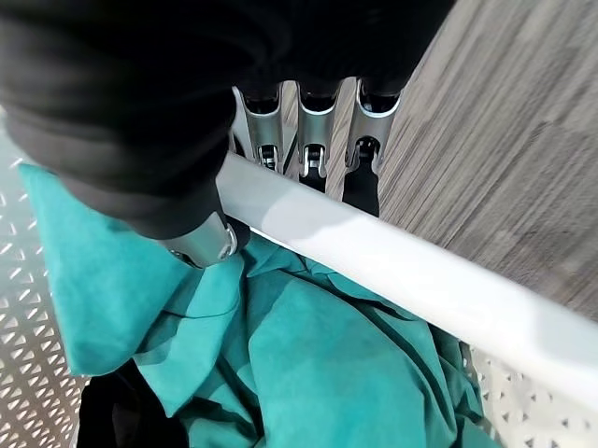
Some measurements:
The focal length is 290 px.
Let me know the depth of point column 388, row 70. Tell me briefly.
Estimated at 8.2cm.

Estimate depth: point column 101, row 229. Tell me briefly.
Close to 11.4cm.

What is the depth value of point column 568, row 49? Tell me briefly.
Depth: 55.9cm.

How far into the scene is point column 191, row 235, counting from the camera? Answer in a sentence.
That's 8.5cm.

